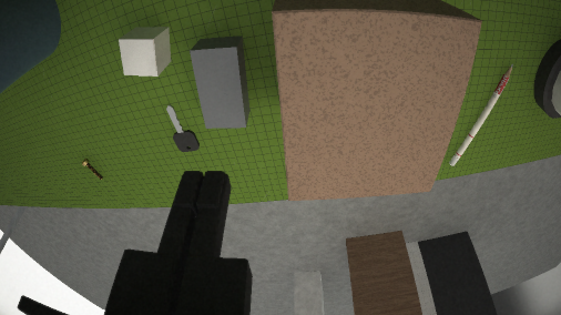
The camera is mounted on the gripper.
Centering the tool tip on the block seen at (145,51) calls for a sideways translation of 6.3cm left.
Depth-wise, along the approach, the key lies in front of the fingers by 12.2cm.
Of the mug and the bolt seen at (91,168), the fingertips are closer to the mug.
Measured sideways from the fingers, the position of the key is 6.3cm left.
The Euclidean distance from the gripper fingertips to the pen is 25.3cm.
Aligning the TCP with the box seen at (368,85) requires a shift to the right.
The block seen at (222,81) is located 9.9cm from the end effector's fingertips.
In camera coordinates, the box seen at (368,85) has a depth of 11.0cm.
